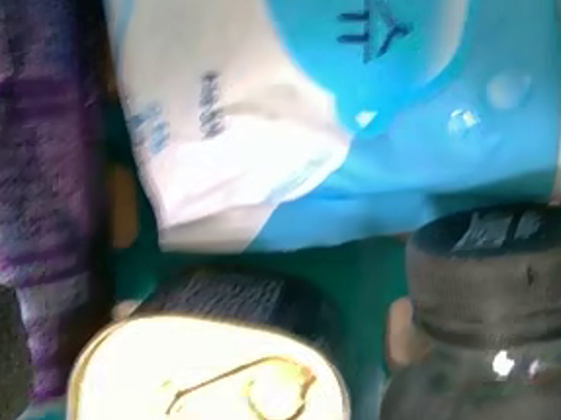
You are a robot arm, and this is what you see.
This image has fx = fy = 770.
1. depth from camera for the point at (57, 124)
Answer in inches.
6.1
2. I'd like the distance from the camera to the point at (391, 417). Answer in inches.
6.6
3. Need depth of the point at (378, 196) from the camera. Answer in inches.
6.5
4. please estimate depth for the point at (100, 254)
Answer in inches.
6.7
